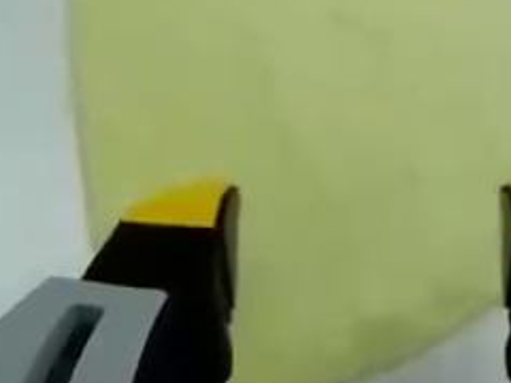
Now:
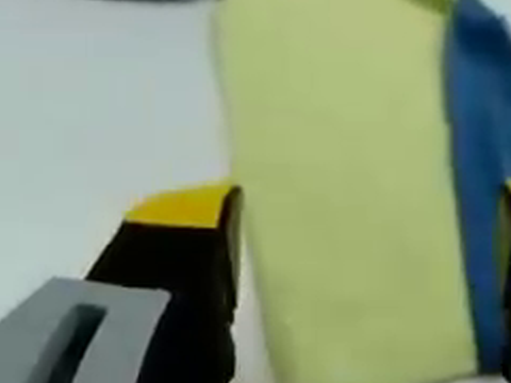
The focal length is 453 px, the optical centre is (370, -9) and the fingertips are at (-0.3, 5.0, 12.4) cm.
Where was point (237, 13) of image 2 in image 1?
out of view
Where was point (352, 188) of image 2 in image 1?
[239, 90]
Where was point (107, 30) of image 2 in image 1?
out of view
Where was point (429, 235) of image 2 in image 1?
[343, 154]
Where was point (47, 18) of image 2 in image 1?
out of view
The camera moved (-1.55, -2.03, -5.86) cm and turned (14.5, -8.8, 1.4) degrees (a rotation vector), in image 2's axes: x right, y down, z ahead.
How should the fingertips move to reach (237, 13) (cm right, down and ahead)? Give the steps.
In image 1: out of view, so can't triangulate
Depth ≈ 28.8 cm
Right of the camera ≈ -8.7 cm
Down from the camera ≈ 1.4 cm
Offset = (right, down, depth) - fingertips = (-8.7, 1.4, 28.8) - (-0.3, 5.0, 12.4) = (-8.4, -3.6, 16.4) cm
Is that point where the fingertips would close? no
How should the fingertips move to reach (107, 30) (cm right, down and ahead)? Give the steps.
In image 1: out of view, so can't triangulate
Depth ≈ 21.7 cm
Right of the camera ≈ -14.3 cm
Down from the camera ≈ 2.1 cm
Offset = (right, down, depth) - fingertips = (-14.3, 2.1, 21.7) - (-0.3, 5.0, 12.4) = (-14.0, -2.9, 9.3) cm
Is that point where the fingertips would close? no
